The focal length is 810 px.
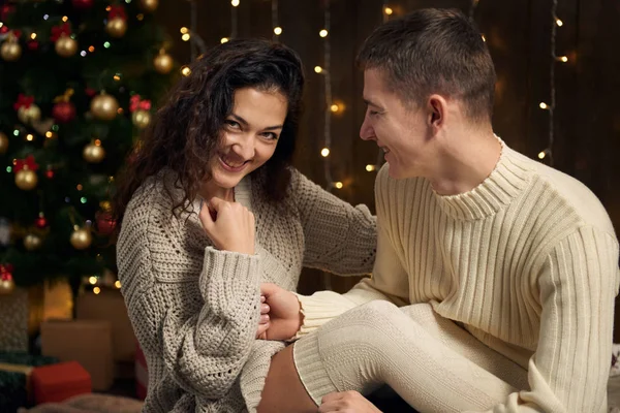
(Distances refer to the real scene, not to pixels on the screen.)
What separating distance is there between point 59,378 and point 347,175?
54.9 inches

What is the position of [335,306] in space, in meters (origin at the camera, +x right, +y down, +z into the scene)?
(0.06, 0.23, 1.84)

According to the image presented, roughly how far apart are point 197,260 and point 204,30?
1927mm

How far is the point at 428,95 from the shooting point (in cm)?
154

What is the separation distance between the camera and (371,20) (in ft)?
10.8

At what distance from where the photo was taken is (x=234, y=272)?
1.66m

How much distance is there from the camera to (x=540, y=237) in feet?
4.89

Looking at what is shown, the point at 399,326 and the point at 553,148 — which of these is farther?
the point at 553,148

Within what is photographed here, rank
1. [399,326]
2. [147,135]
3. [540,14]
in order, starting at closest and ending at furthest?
[399,326] < [147,135] < [540,14]

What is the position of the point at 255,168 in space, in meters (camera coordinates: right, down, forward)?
(-0.13, -0.09, 1.98)

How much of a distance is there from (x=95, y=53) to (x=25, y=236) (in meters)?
0.80

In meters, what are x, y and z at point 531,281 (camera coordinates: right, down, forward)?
(0.41, 0.14, 1.51)

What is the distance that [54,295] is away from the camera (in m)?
3.50

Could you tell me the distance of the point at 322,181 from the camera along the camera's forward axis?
11.3 feet

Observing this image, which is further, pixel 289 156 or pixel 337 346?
pixel 289 156

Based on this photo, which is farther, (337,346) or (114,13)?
(114,13)

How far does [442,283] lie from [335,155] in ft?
5.77

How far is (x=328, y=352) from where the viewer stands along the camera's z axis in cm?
158

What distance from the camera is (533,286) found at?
59.6 inches

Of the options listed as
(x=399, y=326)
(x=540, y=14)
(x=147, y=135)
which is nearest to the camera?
(x=399, y=326)

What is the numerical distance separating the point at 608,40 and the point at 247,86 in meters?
1.69

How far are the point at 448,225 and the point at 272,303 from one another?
438mm

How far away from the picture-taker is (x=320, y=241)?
218cm
